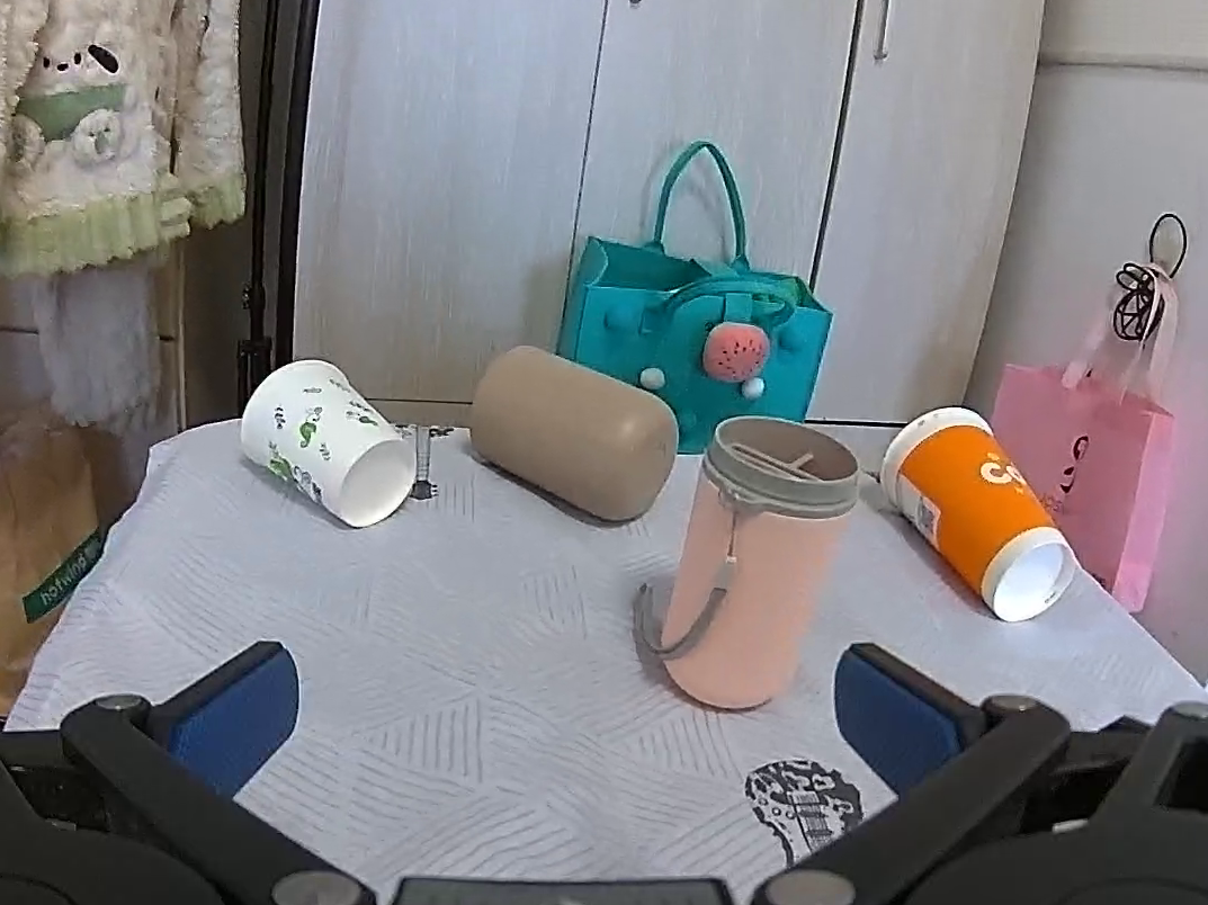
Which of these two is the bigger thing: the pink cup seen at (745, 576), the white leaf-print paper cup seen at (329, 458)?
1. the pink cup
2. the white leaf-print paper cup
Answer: 1. the pink cup
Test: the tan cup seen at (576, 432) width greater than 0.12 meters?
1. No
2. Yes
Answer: 1. No
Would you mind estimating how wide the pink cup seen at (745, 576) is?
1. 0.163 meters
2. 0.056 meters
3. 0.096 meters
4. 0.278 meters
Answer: 2. 0.056 meters
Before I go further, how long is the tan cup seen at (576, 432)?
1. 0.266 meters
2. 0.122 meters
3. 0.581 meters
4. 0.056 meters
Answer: 2. 0.122 meters
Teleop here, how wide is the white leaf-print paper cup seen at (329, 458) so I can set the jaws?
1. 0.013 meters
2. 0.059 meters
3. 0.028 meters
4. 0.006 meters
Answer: 2. 0.059 meters
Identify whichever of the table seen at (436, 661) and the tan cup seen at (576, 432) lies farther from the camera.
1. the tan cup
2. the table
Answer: 1. the tan cup
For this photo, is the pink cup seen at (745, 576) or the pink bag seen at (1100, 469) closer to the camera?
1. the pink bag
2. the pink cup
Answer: 2. the pink cup
